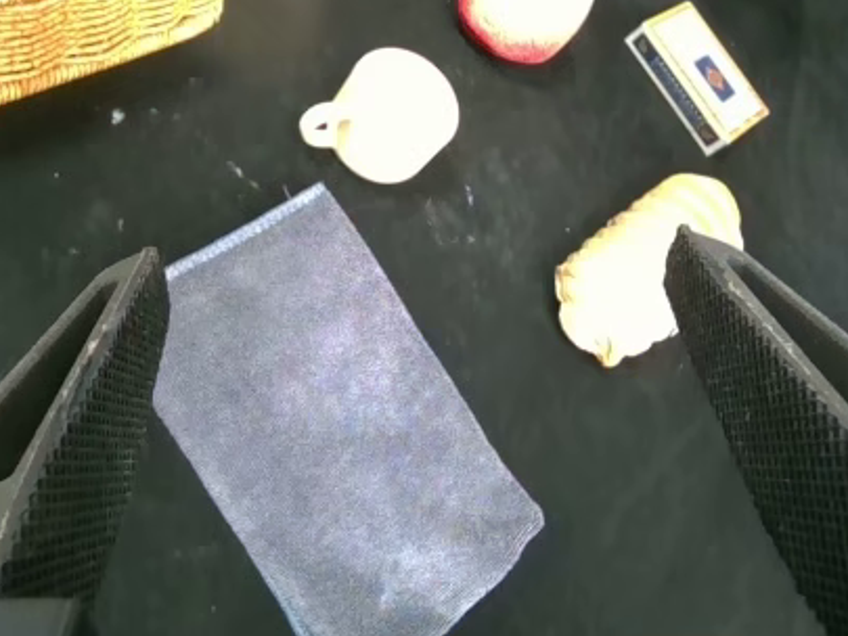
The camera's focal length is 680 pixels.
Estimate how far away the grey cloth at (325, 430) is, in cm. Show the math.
True size ≈ 17.7 cm
Edge pixels: (207, 250), (451, 622)
Size in the image = √((451 - 207)² + (622 - 250)²) = 445 px
Depth = focal length · true size / size in the image = 680 · 17.7 / 445 = 27.0 cm
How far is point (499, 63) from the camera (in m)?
0.395
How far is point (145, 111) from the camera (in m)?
0.294
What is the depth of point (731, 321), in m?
0.102
